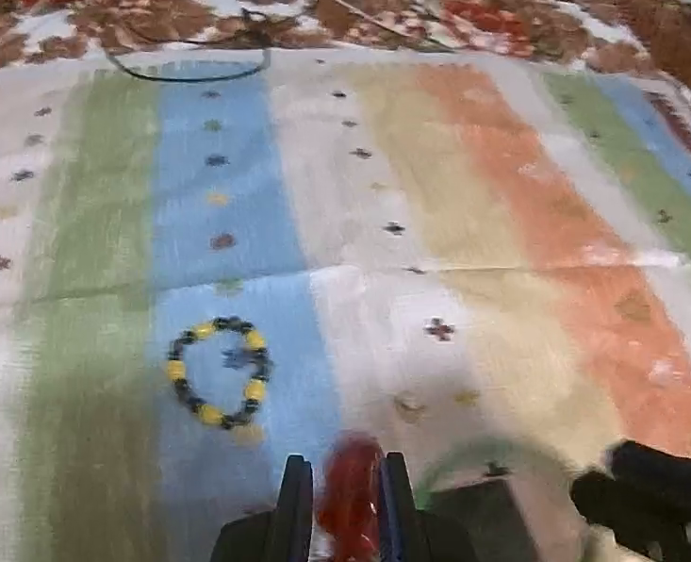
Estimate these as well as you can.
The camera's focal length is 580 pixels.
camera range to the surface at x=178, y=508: 0.291 m
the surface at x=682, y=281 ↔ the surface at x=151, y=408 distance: 0.481 m
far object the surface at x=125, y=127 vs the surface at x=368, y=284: the surface at x=125, y=127
